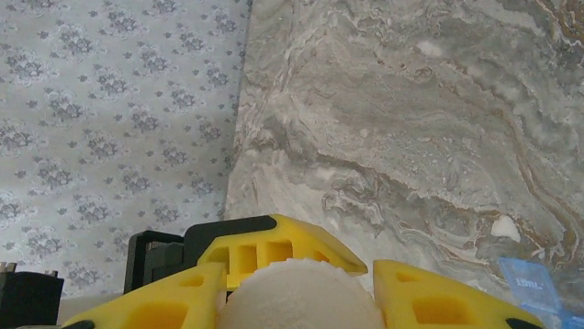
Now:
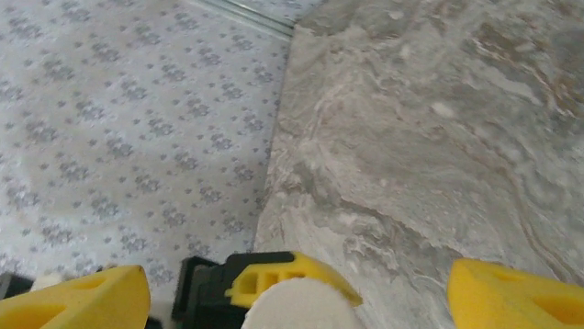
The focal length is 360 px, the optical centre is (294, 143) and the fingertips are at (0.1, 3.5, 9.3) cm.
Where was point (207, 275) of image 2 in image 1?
[162, 256]
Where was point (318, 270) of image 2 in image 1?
[308, 237]
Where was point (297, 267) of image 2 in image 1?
[280, 235]
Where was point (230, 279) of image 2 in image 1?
[194, 258]
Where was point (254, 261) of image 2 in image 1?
[224, 232]
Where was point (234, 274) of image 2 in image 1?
[198, 250]
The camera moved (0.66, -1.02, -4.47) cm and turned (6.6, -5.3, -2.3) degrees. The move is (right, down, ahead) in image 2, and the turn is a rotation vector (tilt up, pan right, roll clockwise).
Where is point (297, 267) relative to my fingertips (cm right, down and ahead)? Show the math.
In image 1: (280, 235)
Lens distortion: small
Corrected for the turn = (280, 235) rotated by (-6.6, 5.3, 2.3) degrees = (309, 281)
Disparity in y = 281 - 267 = 14 px
Pixels from centre = 281 - 143 = 138 px
Depth = (focal length × move down - pixels from centre × move ahead) / disparity = (360 × (-1.02) - 138 × (-4.47)) / 14 = (-367.2 - (-616.86)) / 14 = 249.66 / 14 = 17.8 cm
Right of the camera = (x - centre x) × depth / focal length = (297 - 294) × 17.8 / 360 = 0.1 cm
Down from the camera = (y - centre y) × depth / focal length = (267 - 143) × 17.8 / 360 = 6.1 cm
From the fingertips = (right, down, depth) - fingertips = (0.1, 6.1, 17.8) - (0.1, 3.5, 9.3) = (0.0, 2.6, 8.5) cm
If I closed now, would that point be between the fingertips? no
